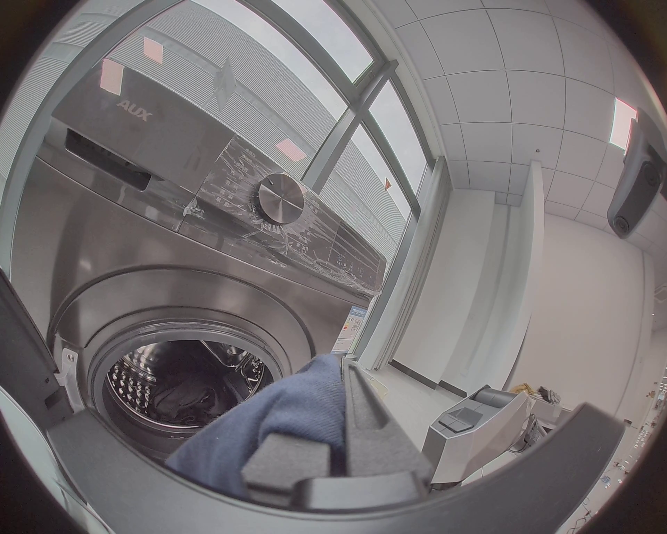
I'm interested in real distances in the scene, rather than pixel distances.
Operator: Please estimate how far the spot at 183,377 lies from the spot at 288,254.
Robot: Around 16.4 inches
Operator: camera distance: the spot at 183,377 less than the spot at 228,362? Reply YES or NO.
Robot: YES
Operator: Of the spot at 459,268 and the spot at 288,254, which sits deeper in the scene?
Robot: The spot at 459,268
Operator: Is it the case that the spot at 390,126 lies farther from the camera than the spot at 259,247? Reply YES or NO.
Robot: YES
Operator: Tell me the distance between the spot at 228,362 and the spot at 390,126.
Robot: Around 83.3 inches
Operator: Camera distance of the spot at 449,141?
Robot: Around 67.5 inches
